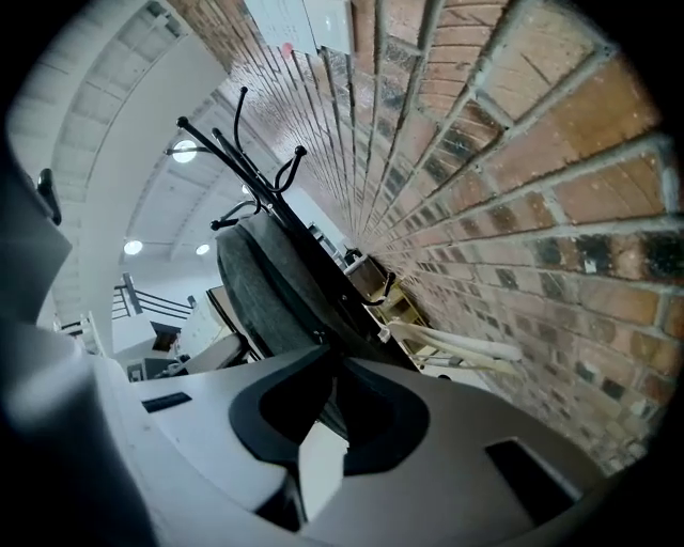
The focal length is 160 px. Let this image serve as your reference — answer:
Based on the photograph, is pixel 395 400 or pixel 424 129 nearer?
pixel 395 400

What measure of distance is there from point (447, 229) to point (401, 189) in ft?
0.43

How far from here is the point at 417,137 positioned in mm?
184

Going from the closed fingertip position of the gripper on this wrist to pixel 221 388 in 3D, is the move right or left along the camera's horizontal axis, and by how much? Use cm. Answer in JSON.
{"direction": "left", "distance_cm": 4.4}

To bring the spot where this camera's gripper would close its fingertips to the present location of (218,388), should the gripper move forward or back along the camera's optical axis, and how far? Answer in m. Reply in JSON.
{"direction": "back", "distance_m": 0.057}

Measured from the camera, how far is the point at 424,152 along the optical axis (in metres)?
0.19

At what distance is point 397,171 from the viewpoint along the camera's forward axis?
286mm

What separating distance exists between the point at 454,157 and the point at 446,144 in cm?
2.0

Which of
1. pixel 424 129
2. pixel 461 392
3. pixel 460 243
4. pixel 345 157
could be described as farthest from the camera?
pixel 345 157

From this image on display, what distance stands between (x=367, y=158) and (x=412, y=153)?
0.16 metres

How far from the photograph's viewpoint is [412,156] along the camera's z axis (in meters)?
0.22

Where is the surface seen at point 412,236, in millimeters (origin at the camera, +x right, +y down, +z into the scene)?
(199, -95, 420)

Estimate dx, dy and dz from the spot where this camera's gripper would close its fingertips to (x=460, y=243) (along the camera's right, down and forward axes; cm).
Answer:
(23.3, -10.6, 15.5)

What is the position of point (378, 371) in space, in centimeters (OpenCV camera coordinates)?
(2.0, 5.3, 7.6)

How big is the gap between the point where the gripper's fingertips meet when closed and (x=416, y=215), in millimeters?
341

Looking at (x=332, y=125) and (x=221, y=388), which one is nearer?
(x=221, y=388)

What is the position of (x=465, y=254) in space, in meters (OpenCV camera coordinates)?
(0.242, -0.031, 0.265)

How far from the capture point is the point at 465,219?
0.21 m

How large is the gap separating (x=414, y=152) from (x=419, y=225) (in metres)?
0.18

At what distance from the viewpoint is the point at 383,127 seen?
0.22m

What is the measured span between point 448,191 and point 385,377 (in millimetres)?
269

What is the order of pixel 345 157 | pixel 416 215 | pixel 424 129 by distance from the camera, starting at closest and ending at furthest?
pixel 424 129, pixel 416 215, pixel 345 157

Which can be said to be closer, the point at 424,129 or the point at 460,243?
the point at 424,129

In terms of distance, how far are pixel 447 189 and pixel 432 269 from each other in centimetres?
27.6

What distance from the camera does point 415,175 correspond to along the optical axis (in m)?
0.25

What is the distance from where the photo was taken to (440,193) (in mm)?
227

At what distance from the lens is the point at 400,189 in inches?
12.73
